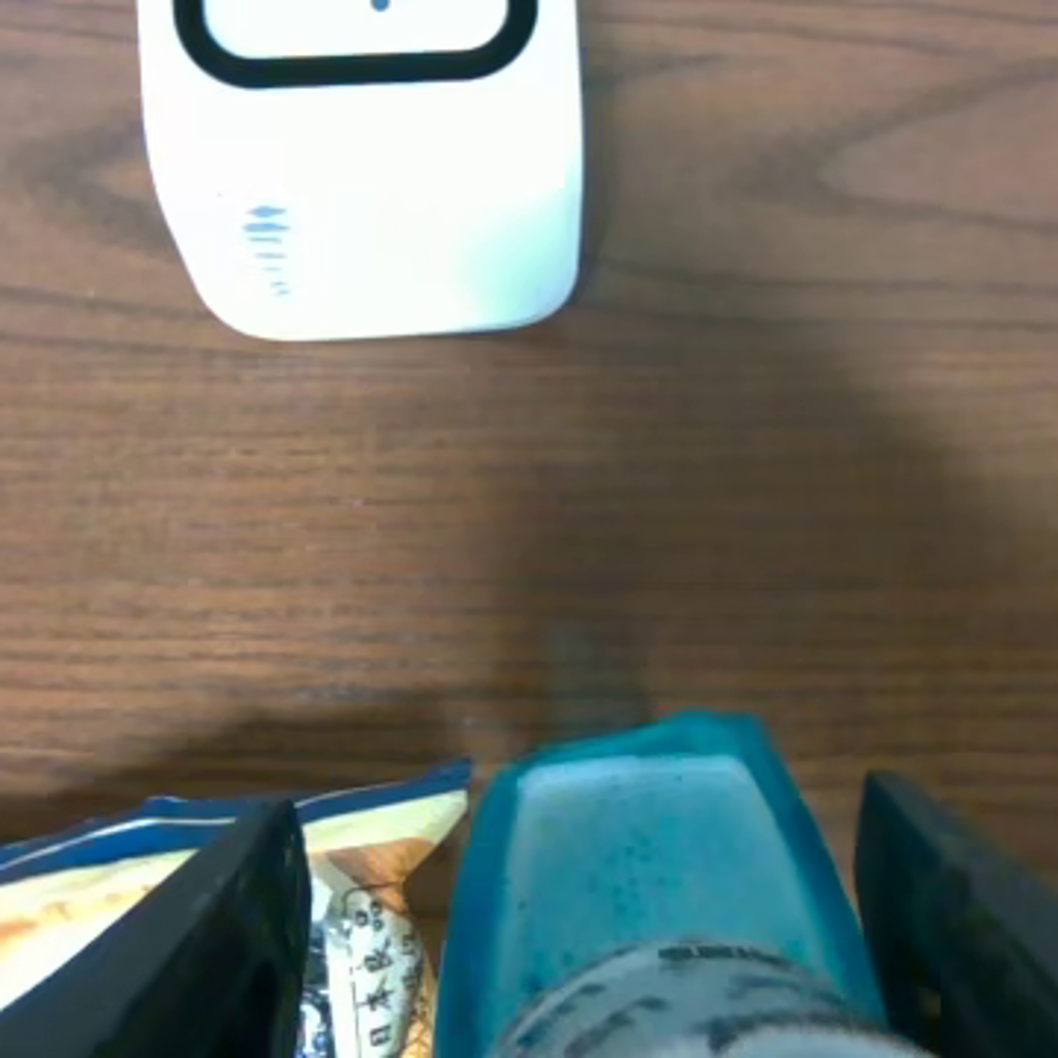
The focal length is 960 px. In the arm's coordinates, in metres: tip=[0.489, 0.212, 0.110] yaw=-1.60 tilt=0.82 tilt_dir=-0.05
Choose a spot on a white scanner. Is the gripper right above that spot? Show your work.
White scanner: pixel (365, 121)
Where the gripper would land: (544, 895)
Gap right in the image ~ -0.037 m
Gap up in the image ~ 0.140 m
Image right, in the arm's axes = (cos(yaw), sin(yaw)) = (cos(-1.60), sin(-1.60)) = (-0.029, -1.000)
Image up, in the arm's axes = (-sin(yaw), cos(yaw)) = (1.000, -0.029)
Move = gap right * image right + gap up * image up = -0.037 * (-0.029, -1.000) + 0.140 * (1.000, -0.029) = (0.141, 0.033) m
New position = tip + move = (0.489, 0.212) + (0.141, 0.033) = (0.630, 0.245) m
Distance to move = sqrt(0.141**2 + 0.033**2) = 0.145 m
Lined up (within 0.02 m)? 0.145 >= 0.02, so no
